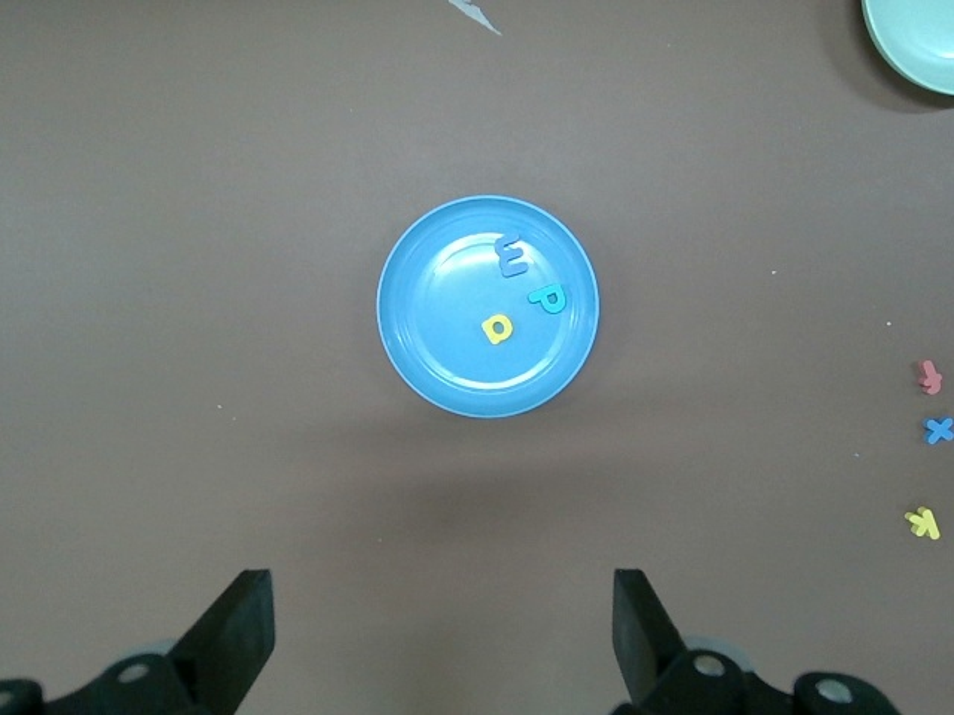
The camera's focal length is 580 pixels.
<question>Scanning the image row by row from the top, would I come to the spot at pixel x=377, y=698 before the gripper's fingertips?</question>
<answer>no</answer>
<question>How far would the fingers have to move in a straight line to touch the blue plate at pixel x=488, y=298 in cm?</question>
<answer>38.6 cm</answer>
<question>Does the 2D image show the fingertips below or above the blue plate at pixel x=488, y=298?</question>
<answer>below</answer>
